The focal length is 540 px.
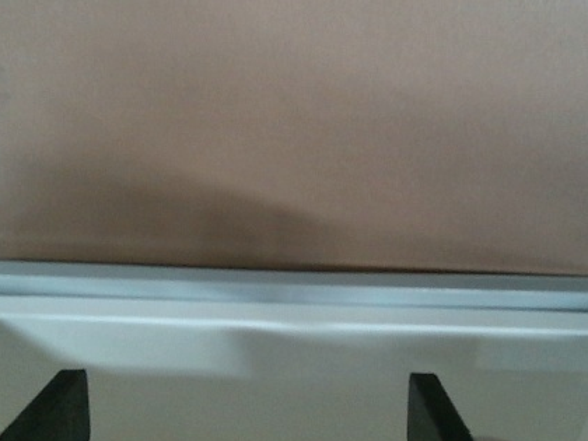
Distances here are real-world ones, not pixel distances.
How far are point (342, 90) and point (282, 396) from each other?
4.86 inches

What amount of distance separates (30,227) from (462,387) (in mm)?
184

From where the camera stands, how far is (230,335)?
0.665 ft

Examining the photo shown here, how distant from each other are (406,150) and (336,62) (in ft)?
0.14

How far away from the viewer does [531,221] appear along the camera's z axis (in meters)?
0.21

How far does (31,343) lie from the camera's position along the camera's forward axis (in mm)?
203

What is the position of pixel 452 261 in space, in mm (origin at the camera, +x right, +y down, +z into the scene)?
(64, 16, 221)

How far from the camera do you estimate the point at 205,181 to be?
20.3 centimetres

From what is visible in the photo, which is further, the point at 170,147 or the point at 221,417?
the point at 221,417

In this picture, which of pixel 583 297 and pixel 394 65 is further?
pixel 583 297

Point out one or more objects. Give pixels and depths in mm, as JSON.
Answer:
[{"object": "pale drawer", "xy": [293, 345], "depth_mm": 206}]

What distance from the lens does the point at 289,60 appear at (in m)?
0.18

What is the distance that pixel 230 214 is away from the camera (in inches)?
8.27

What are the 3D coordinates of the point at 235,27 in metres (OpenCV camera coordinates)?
(-0.019, -0.064, 0.176)

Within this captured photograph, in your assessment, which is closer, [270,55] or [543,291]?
[270,55]

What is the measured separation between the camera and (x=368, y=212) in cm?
21.0

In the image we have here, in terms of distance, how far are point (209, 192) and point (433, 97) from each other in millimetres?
88

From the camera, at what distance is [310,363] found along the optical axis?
0.694ft
